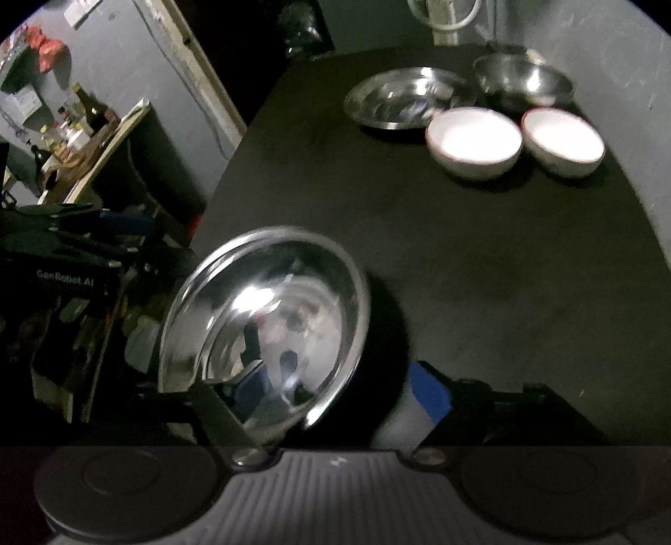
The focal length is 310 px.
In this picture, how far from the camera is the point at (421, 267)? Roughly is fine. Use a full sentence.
The estimated depth of the point at (421, 267) from the camera is 22 centimeters.
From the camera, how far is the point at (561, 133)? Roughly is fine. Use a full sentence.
In this image, the depth of the point at (561, 133) is roughly 22 centimeters.
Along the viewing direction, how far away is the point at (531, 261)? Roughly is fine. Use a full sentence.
From the viewpoint of this photo, the point at (531, 261) is 19 centimeters away.
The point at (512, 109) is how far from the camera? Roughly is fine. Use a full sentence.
The scene depth at the point at (512, 109) is 25 centimeters.
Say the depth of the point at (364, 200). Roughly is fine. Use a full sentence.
In camera coordinates, the point at (364, 200) has a depth of 27 centimeters.
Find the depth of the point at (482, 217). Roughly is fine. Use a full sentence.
The camera sees the point at (482, 217) at a depth of 22 centimeters.
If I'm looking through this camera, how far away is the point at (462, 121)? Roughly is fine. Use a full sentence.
Relative to the camera, the point at (462, 121) sits at a depth of 25 centimeters.
